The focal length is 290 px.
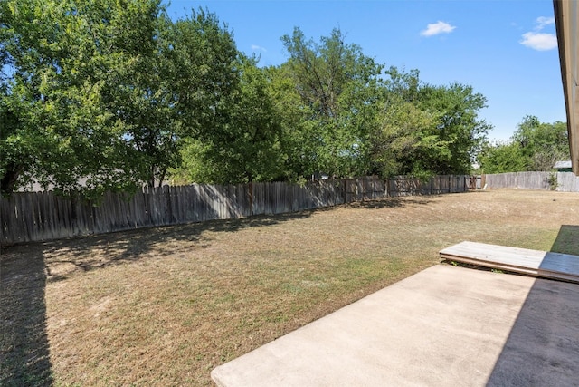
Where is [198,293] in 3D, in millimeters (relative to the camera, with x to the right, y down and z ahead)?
(-1338, 1464, 4238)

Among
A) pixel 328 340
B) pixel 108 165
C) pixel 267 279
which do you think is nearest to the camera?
pixel 328 340

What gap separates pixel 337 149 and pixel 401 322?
11.2 metres

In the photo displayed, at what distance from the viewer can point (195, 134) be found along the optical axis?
35.0ft

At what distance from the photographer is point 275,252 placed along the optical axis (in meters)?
6.72

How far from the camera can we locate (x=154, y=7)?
889 centimetres

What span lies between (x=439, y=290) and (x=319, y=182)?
11.4 m

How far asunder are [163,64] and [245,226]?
5809mm

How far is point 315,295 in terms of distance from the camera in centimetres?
418

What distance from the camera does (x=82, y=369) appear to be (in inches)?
99.8

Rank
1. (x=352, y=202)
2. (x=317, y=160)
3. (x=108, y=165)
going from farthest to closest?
(x=352, y=202)
(x=317, y=160)
(x=108, y=165)

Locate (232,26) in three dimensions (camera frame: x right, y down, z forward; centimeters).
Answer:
(-215, -633, 1096)

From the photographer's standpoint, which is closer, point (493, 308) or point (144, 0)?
point (493, 308)

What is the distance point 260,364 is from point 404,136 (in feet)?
55.2

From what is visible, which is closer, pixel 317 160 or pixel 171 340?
pixel 171 340

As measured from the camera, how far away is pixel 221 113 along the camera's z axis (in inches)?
425

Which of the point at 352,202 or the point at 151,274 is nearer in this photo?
the point at 151,274

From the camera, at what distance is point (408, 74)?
24953 millimetres

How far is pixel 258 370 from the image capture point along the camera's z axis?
2432 mm

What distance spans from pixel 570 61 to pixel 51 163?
9019mm

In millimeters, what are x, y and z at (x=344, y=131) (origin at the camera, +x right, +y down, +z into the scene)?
(2690, -3023, 14156)

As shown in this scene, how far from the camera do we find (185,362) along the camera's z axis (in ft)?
8.58

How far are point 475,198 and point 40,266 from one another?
20.8 metres
